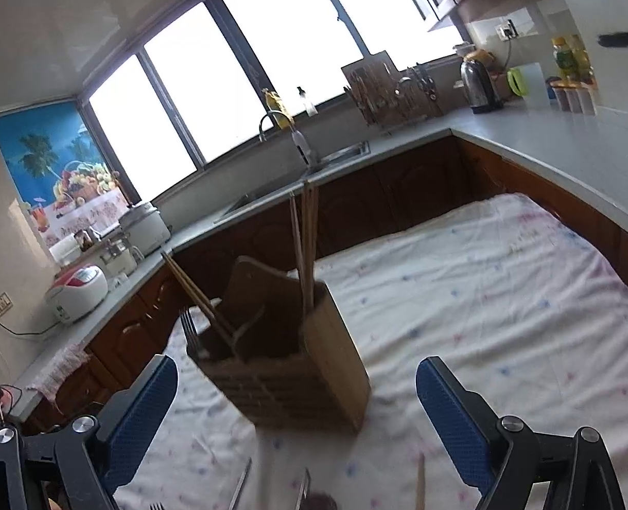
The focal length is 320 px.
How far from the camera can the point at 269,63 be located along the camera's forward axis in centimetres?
172.3

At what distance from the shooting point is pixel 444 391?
3.37 inches

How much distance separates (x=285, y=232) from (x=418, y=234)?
0.912m

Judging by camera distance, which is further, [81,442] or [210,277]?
[210,277]

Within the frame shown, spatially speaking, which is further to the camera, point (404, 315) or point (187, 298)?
point (187, 298)

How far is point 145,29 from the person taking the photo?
63.07 inches

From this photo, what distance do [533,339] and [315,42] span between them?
1.962 meters

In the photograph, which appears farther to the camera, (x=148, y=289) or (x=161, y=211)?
(x=161, y=211)

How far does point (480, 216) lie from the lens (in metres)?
0.508

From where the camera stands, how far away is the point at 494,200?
0.517 metres

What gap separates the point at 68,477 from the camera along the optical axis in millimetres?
39

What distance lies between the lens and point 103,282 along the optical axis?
1274 mm

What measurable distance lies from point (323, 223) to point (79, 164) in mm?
1856

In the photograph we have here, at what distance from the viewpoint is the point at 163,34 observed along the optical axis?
165.9 cm

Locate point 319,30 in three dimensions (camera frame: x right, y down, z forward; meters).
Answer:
(0.059, -1.383, 1.591)

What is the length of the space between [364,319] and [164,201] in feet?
6.836

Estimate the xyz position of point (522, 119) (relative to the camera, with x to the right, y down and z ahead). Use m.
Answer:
(0.669, -0.435, 0.782)

